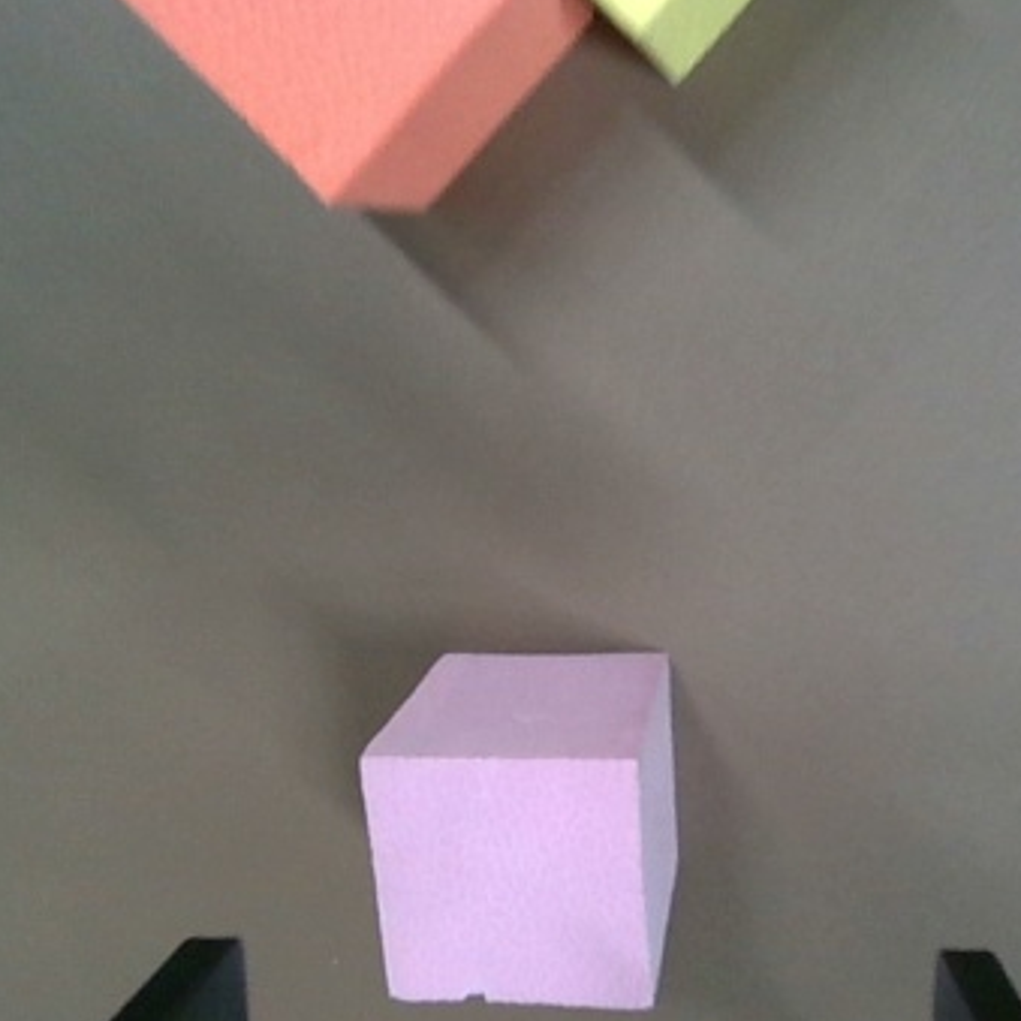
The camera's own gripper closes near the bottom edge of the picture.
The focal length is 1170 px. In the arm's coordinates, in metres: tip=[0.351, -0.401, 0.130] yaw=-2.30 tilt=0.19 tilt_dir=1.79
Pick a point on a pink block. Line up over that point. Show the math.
Pink block: pixel (519, 787)
Spot straight below the gripper: (668, 743)
Gap right in the picture ≈ -0.028 m
Gap up in the picture ≈ 0.000 m
Picture right, in the arm's axes = (cos(yaw), sin(yaw)) = (cos(-2.30), sin(-2.30)) = (-0.666, -0.746)
Picture up, in the arm's axes = (-sin(yaw), cos(yaw)) = (0.746, -0.666)
Move = gap right × picture right + gap up × picture up = -0.028 × (-0.666, -0.746) + 0.000 × (0.746, -0.666) = (0.019, 0.021) m
Goal = tip + move = (0.351, -0.401) + (0.019, 0.021) = (0.370, -0.380) m
Distance to move = √(0.019² + 0.021²) = 0.028 m
Lined up to begin with (within 0.02 m)? 0.028 ≥ 0.02, so no
